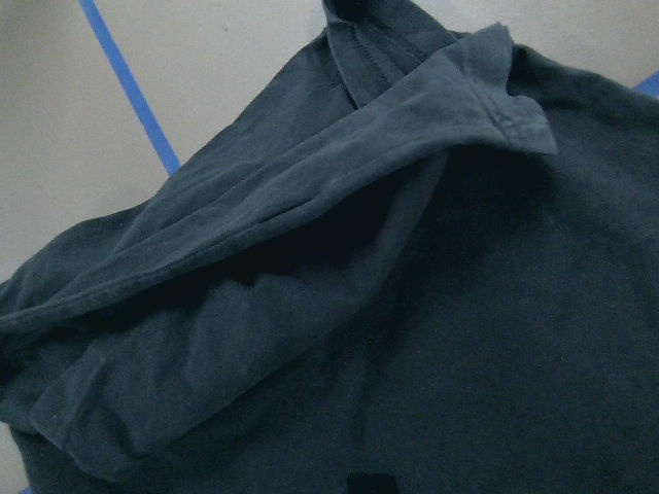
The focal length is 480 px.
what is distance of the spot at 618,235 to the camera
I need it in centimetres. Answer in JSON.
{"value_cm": 20.1}
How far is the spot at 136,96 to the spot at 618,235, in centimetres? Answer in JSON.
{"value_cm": 28.9}
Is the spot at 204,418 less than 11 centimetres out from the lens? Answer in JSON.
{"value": false}
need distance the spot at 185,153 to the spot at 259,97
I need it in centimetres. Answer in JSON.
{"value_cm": 5.7}
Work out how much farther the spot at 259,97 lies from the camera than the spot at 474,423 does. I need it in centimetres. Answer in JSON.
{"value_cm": 7.9}
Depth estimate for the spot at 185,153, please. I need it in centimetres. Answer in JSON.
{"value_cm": 29.1}
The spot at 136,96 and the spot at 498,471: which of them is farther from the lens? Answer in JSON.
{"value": "spot at 136,96"}
